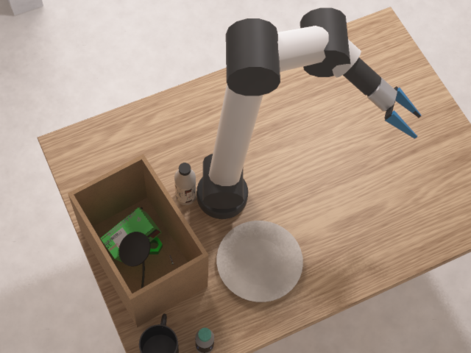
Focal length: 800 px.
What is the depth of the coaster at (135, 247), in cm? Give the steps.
Physical span ~ 8.4 cm
Edge pixels: (122, 261), (146, 236)
Span in the image = sqrt((146 - 122)**2 + (261 - 236)**2) = 35 px
Depth = focal length * physical span / span in the image = 800 * 8.4 / 35 = 192.0 cm
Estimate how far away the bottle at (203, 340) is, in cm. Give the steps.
Physical span ~ 4.3 cm
Edge pixels: (195, 340), (213, 340)
Span in the image = 213 - 195 = 18 px
Depth = focal length * physical span / span in the image = 800 * 4.3 / 18 = 191.1 cm
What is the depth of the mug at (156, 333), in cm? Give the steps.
Physical span ~ 7.4 cm
Edge pixels: (143, 333), (174, 333)
Span in the image = 174 - 143 = 31 px
Depth = focal length * physical span / span in the image = 800 * 7.4 / 31 = 191.0 cm
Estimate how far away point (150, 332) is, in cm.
187.7
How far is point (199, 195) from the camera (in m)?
2.057
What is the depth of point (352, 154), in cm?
216.8
